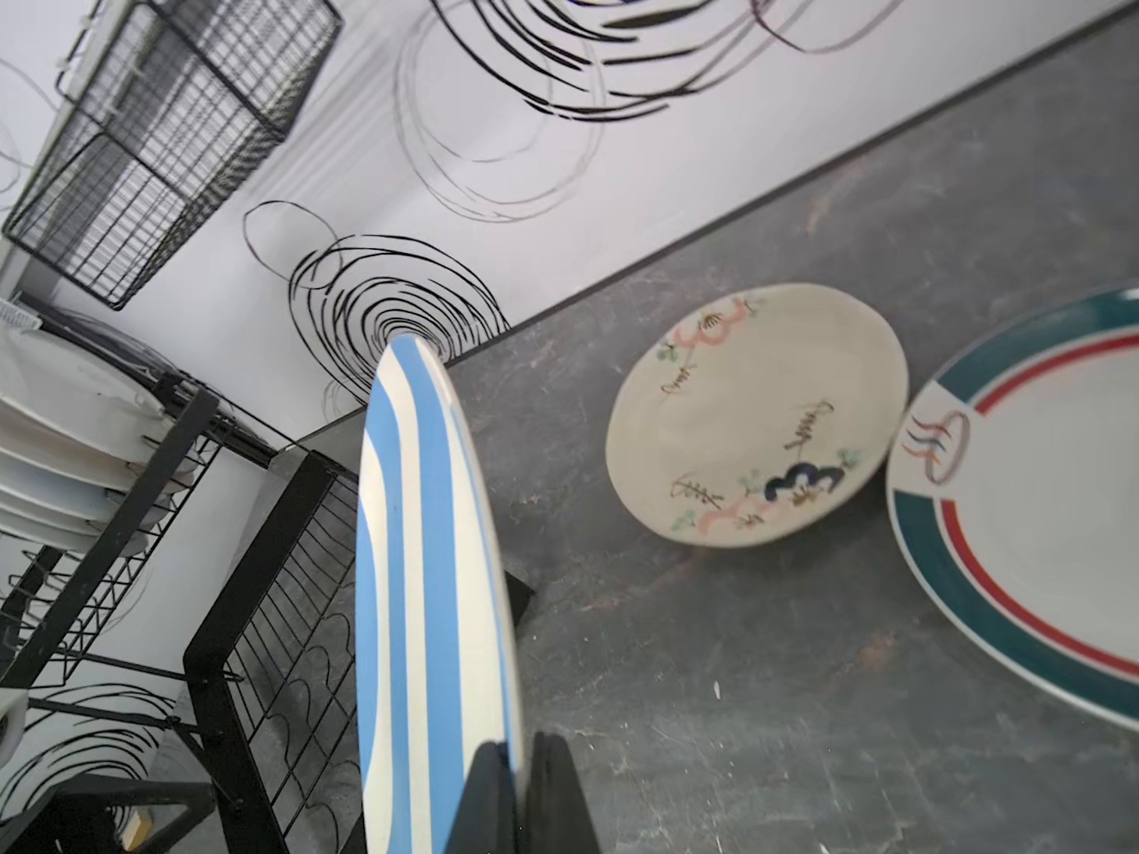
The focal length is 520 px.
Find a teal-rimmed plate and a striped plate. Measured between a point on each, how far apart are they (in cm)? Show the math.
Teal-rimmed plate: pixel (1089, 453), depth ~ 25.4 cm
Striped plate: pixel (437, 674), depth ~ 13.6 cm
Gap across the image ~ 30.4 cm
Depth gap = 25.4 - 13.6 = 11.8 cm
Straight-line distance = sqrt(gap across the image**2 + depth gap**2) = sqrt(30.4**2 + 11.8**2) = 32.6 cm
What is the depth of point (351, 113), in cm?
49.3
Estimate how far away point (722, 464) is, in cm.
37.0
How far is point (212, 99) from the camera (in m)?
0.471
